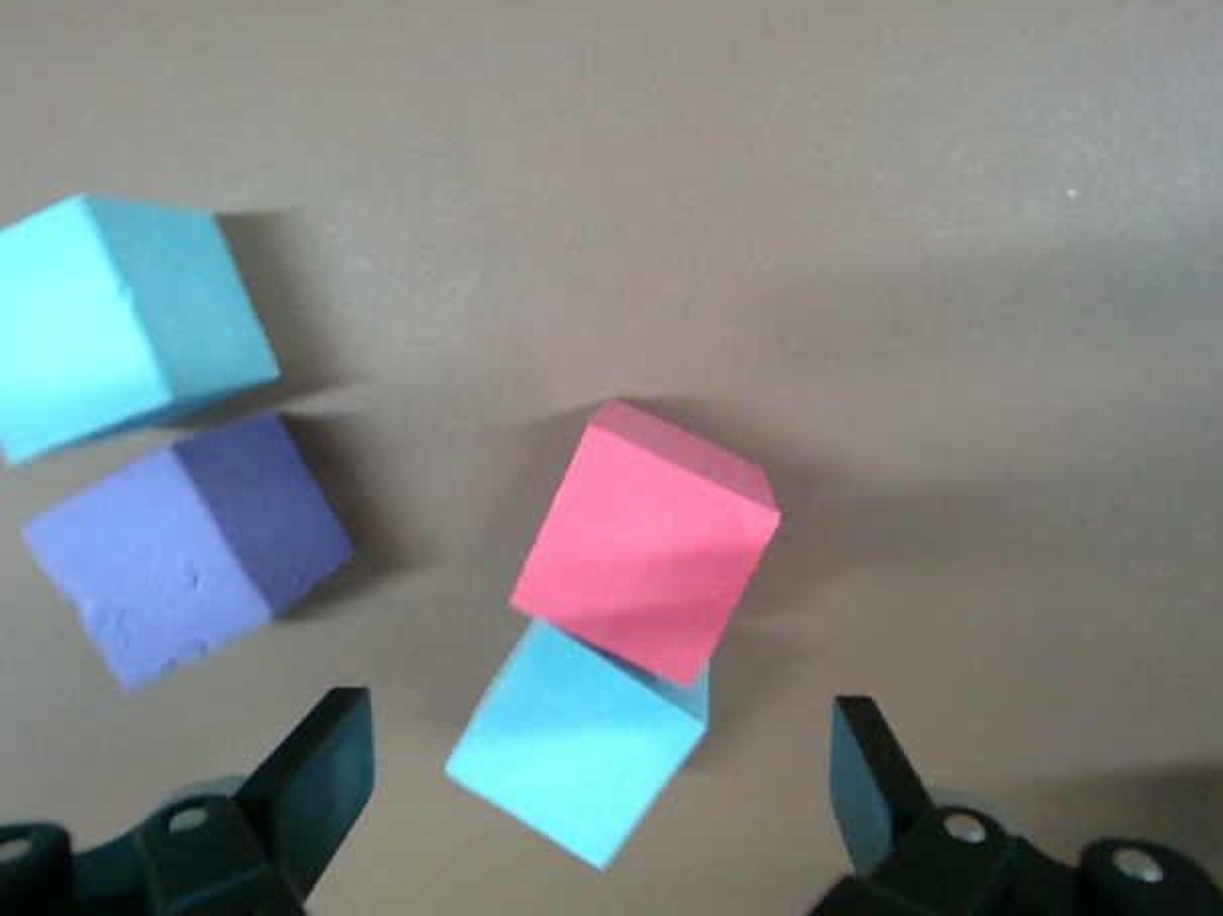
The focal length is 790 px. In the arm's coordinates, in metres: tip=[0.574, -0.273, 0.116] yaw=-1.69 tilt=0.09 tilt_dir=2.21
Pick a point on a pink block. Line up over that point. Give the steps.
Pink block: at (660, 523)
Going straight down, the gripper lands at: (630, 624)
Gap right in the picture ~ 0.009 m
Gap up in the picture ~ 0.029 m
Picture right, in the arm's axes = (cos(yaw), sin(yaw)) = (cos(-1.69), sin(-1.69)) = (-0.119, -0.993)
Picture up, in the arm's axes = (-sin(yaw), cos(yaw)) = (0.993, -0.119)
Move = gap right * picture right + gap up * picture up = 0.009 * (-0.119, -0.993) + 0.029 * (0.993, -0.119) = (0.028, -0.012) m
Goal = tip + move = (0.574, -0.273) + (0.028, -0.012) = (0.602, -0.285) m
Length of the move = sqrt(0.028**2 + (-0.012)**2) = 0.030 m
Lined up before the move (within 0.02 m)? 0.030 >= 0.02, so no
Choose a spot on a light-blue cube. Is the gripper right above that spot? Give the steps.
Light-blue cube: at (132, 329)
Going straight down, the gripper lands at: (630, 624)
Gap right in the picture ~ -0.140 m
Gap up in the picture ~ 0.087 m
Picture right, in the arm's axes = (cos(yaw), sin(yaw)) = (cos(-1.69), sin(-1.69)) = (-0.119, -0.993)
Picture up, in the arm's axes = (-sin(yaw), cos(yaw)) = (0.993, -0.119)
Move = gap right * picture right + gap up * picture up = -0.140 * (-0.119, -0.993) + 0.087 * (0.993, -0.119) = (0.103, 0.129) m
Goal = tip + move = (0.574, -0.273) + (0.103, 0.129) = (0.677, -0.144) m
Length of the move = sqrt(0.103**2 + 0.129**2) = 0.165 m
Lined up (within 0.02 m)? 0.165 >= 0.02, so no
